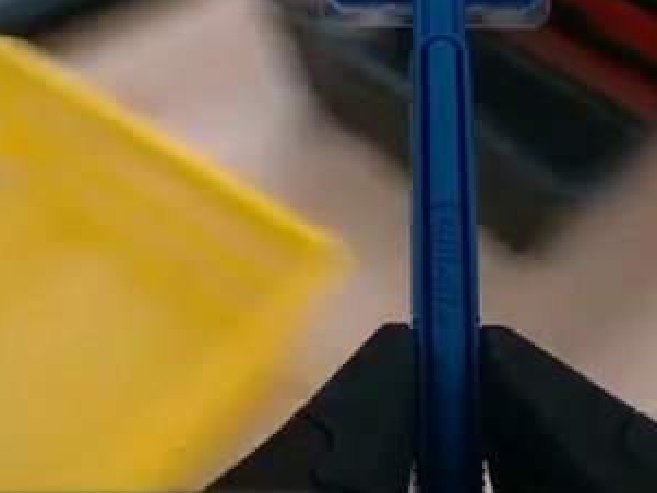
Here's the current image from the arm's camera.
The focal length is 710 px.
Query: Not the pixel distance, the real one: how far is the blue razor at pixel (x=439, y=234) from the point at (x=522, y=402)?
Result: 3.8 cm
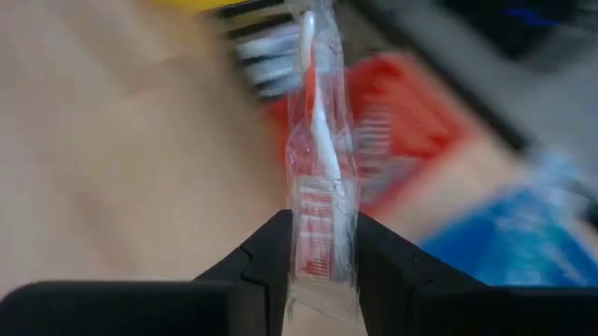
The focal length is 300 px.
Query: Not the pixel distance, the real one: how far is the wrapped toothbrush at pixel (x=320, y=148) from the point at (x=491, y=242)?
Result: 20.6 cm
